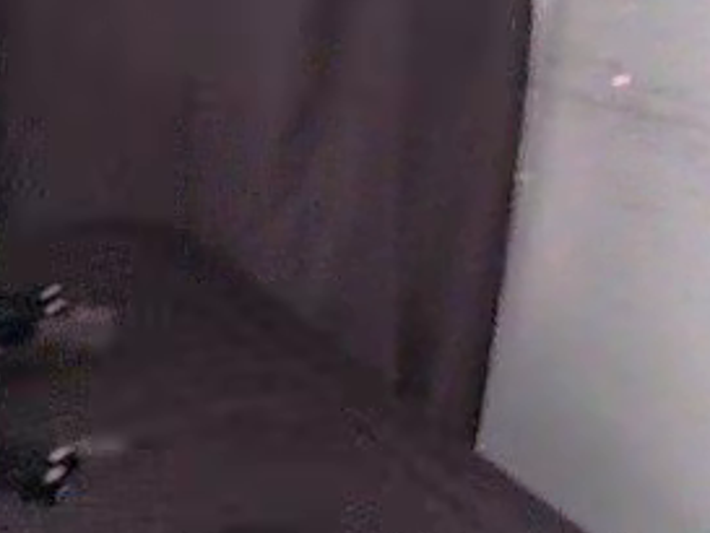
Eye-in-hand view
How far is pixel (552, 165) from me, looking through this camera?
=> Estimated at 0.964 m.
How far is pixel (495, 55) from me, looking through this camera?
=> Estimated at 0.929 m.
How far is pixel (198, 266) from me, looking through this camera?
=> Estimated at 0.887 m.
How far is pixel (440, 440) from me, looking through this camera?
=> Estimated at 0.643 m.
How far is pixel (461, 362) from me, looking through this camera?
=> Estimated at 1.037 m.
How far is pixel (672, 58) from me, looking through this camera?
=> Estimated at 0.839 m.
